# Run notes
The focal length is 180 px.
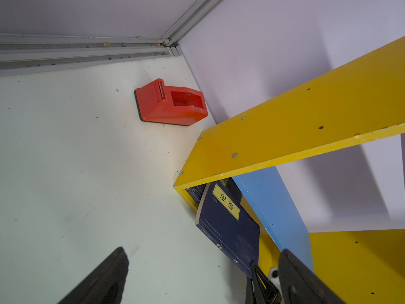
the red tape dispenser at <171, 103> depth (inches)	14
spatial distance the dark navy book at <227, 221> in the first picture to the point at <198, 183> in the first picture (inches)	4
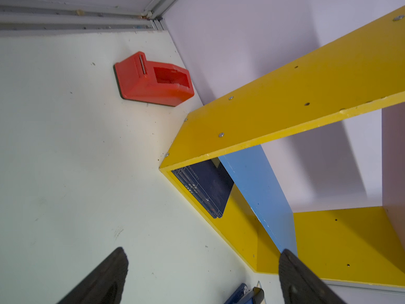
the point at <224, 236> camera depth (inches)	19
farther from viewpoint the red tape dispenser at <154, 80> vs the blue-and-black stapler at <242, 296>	blue-and-black stapler
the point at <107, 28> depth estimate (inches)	15
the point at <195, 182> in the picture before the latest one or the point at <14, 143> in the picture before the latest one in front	point at <14, 143> in the picture before the latest one
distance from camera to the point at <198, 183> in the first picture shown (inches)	13
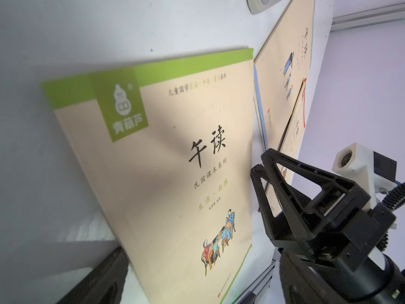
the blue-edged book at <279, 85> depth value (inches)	10
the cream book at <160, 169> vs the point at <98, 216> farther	cream book at <160, 169>
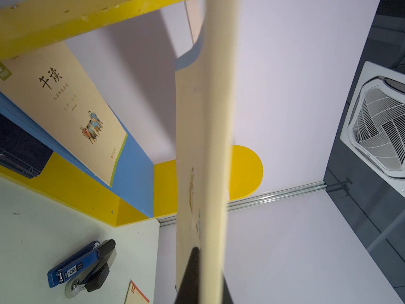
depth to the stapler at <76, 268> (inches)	15
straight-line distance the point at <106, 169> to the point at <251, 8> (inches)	20
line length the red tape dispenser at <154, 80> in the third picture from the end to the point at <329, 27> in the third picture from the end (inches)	17
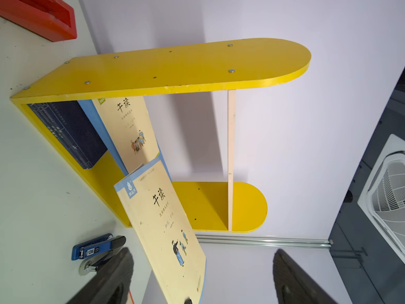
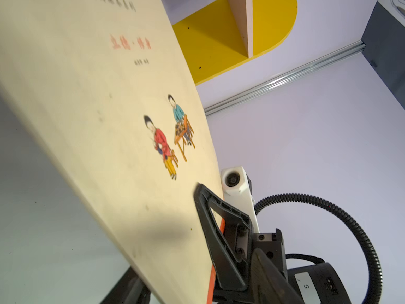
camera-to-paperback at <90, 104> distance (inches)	2
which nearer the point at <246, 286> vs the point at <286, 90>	point at <246, 286>
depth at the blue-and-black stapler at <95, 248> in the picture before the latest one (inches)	19
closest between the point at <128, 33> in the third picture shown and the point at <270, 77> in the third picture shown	point at <128, 33> in the third picture shown
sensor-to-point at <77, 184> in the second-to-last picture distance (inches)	19
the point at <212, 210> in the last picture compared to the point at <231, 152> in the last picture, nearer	point at <212, 210> in the last picture
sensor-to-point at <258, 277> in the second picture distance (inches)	25
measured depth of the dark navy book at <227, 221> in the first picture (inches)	15
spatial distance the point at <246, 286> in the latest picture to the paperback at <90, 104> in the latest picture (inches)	6
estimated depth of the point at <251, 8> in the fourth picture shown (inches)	18
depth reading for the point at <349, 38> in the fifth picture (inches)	20
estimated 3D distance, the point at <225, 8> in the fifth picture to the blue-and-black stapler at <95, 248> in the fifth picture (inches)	28
